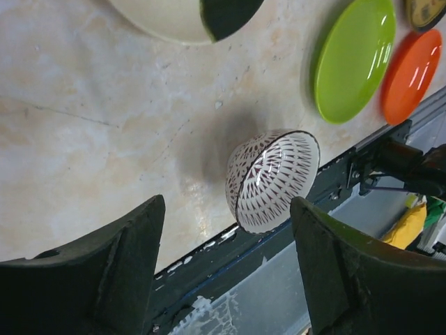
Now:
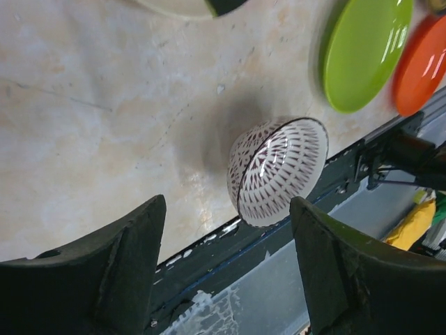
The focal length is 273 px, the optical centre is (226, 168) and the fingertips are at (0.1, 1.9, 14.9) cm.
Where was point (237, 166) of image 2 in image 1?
[235, 177]
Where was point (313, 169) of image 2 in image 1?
[306, 177]
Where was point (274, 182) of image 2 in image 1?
[269, 190]
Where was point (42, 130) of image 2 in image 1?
[55, 147]
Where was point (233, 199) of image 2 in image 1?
[232, 207]
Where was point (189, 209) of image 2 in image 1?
[189, 217]
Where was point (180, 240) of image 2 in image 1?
[180, 247]
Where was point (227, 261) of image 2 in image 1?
[226, 267]
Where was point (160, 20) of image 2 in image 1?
[163, 45]
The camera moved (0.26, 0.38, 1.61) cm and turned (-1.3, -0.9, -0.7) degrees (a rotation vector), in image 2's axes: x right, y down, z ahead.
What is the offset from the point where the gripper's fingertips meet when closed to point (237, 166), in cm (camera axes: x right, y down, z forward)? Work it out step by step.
In image 1: (235, 177)
Lens distortion: small
Without the rotation = (235, 177) rotated by (1.3, 0.9, 0.7) degrees = (239, 171)
Parallax in y = 171 - 166 = 5 px, too small to triangulate
Estimated depth ~ 22.6 cm
Right of the camera = (x - centre x) * depth / focal length = (237 - 226) * 22.6 / 273 = 0.9 cm
Down from the camera = (y - centre y) * depth / focal length = (166 - 168) * 22.6 / 273 = -0.2 cm
Offset = (right, down, depth) - fingertips = (0.9, -0.2, 22.6) - (0.1, 1.9, 14.9) = (0.8, -2.1, 7.7) cm
Between the fingers? no
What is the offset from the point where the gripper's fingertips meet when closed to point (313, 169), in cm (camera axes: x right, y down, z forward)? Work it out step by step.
In image 1: (306, 177)
Lens distortion: small
Without the rotation = (306, 177) rotated by (1.3, 0.9, 0.7) degrees = (311, 172)
Parallax in y = 172 - 169 = 3 px, too small to triangulate
Estimated depth ~ 28.7 cm
Right of the camera = (x - centre x) * depth / focal length = (313 - 226) * 28.7 / 273 = 9.1 cm
Down from the camera = (y - centre y) * depth / focal length = (169 - 168) * 28.7 / 273 = 0.1 cm
Offset = (right, down, depth) - fingertips = (9.1, 0.1, 28.7) - (0.1, 1.9, 14.9) = (9.0, -1.8, 13.8) cm
Between the fingers? no
